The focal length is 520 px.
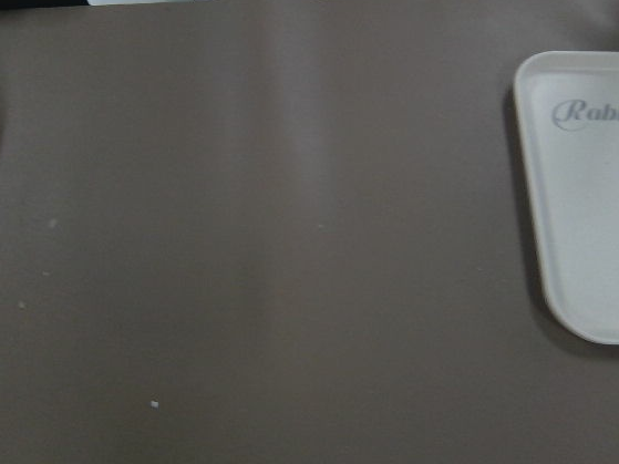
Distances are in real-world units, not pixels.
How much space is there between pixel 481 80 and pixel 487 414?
9.66 inches

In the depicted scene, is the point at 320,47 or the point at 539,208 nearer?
the point at 539,208

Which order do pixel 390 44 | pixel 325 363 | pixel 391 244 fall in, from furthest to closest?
pixel 390 44 → pixel 391 244 → pixel 325 363

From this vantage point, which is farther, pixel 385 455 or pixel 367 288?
pixel 367 288

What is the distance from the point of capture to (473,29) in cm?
41.5

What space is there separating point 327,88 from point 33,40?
24.0 cm

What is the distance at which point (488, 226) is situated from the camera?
1.143 feet

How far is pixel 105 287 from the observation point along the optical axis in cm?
34.0

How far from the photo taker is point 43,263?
13.66 inches

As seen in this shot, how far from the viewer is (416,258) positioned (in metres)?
0.341

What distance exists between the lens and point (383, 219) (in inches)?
13.89

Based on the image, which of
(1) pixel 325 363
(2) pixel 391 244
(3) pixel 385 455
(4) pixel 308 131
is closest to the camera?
(3) pixel 385 455

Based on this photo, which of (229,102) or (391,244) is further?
(229,102)

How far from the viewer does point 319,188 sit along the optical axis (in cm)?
36.3

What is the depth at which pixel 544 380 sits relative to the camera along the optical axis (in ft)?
1.014

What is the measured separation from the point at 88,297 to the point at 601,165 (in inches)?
14.36

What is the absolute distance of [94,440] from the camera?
0.994 feet

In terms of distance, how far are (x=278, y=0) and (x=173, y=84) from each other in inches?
4.54

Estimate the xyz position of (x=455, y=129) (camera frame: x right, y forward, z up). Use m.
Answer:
(0.108, 0.379, 0.076)

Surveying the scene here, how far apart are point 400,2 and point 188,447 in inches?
14.57

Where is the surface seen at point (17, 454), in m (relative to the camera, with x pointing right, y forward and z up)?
(-0.172, 0.301, -0.131)

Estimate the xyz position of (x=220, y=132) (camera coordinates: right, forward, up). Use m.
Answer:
(-0.065, 0.383, 0.073)

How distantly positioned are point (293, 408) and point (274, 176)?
0.519ft
